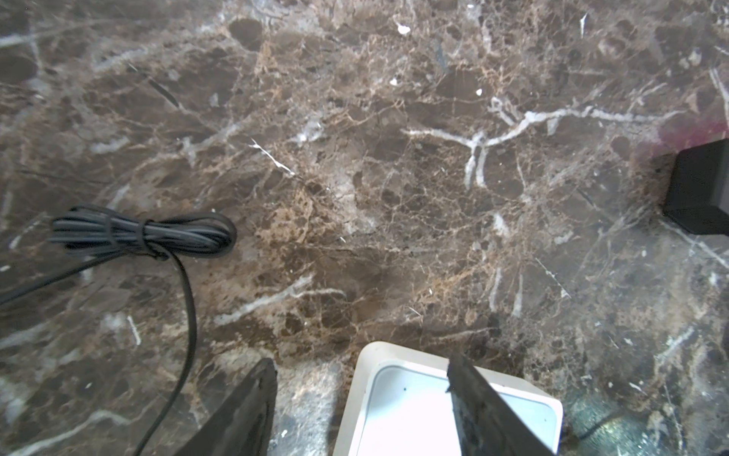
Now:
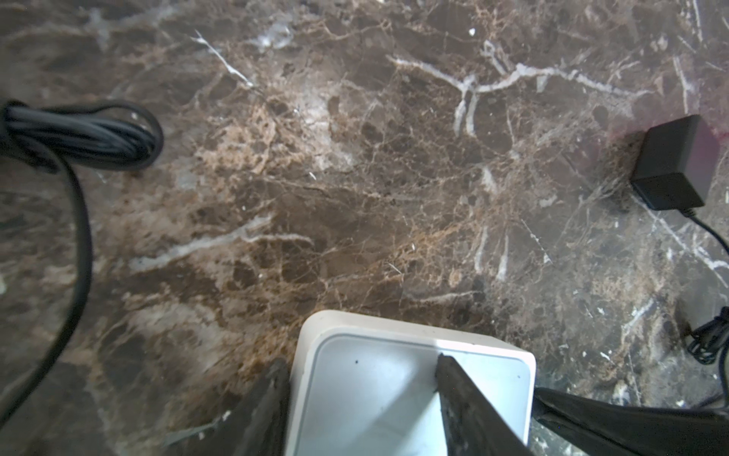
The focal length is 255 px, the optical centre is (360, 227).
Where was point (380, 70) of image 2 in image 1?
[395, 143]
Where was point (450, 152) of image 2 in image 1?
[461, 205]
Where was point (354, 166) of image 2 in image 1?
[376, 227]
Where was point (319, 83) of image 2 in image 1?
[345, 163]
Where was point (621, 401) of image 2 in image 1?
[657, 433]
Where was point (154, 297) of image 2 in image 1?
[231, 343]
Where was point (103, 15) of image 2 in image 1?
[191, 140]
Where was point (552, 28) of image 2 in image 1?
[562, 71]
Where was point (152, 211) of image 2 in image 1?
[227, 280]
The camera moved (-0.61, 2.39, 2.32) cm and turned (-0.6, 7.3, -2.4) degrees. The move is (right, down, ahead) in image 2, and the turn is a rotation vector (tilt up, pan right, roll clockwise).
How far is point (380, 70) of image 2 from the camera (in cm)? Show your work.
In image 1: (395, 143)
Lens distortion: small, but non-square pixels can throw off triangulation
Depth by eye ≈ 12.0 cm
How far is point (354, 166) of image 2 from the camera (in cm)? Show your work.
In image 1: (376, 227)
Lens distortion: small
Corrected for the turn = (376, 227) rotated by (0.6, -7.3, 2.4) degrees = (344, 224)
Parallax in y = 224 - 166 = 58 px
Pixels from centre = 224 - 227 = -3 px
Depth = (focal length · move down - pixels from centre · move ahead) / parallax = (255 · 2.39 - (-3) · 2.32) / 58 = (609.45 - (-6.96)) / 58 = 616.41 / 58 = 10.6 cm
